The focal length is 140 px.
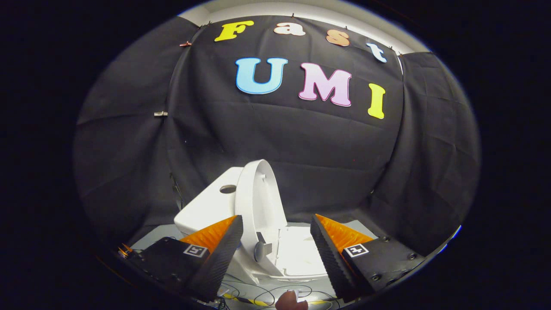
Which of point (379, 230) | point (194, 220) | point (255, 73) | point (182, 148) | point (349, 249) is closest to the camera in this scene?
point (349, 249)

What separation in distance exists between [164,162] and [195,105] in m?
0.49

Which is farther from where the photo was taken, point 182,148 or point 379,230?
point 379,230

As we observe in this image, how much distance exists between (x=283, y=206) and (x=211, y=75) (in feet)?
3.75

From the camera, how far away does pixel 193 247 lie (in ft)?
0.21

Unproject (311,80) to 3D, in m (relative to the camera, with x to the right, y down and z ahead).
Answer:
(0.189, -0.546, 0.693)

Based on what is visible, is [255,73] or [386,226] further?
[386,226]

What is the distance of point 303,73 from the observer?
677 millimetres

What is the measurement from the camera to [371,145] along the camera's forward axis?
85.1 cm

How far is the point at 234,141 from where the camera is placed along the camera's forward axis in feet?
2.57

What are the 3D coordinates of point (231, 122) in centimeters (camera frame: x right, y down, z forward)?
(-27.1, -24.7, 74.6)

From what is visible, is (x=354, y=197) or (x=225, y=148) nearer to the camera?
(x=225, y=148)

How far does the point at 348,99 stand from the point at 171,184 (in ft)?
4.56

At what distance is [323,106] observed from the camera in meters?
0.75

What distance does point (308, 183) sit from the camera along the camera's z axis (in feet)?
3.00

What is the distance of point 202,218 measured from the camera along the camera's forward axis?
208 mm

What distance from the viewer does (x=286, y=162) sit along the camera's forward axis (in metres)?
0.85

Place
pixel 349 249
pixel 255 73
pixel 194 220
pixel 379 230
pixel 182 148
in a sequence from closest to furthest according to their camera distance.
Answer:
pixel 349 249 → pixel 194 220 → pixel 255 73 → pixel 182 148 → pixel 379 230

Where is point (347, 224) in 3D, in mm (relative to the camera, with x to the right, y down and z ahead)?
(599, 635, 1010)

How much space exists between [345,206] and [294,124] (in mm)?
883

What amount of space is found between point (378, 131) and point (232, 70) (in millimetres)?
1078

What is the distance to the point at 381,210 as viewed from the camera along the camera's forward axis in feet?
3.12

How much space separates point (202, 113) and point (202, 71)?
34.2cm
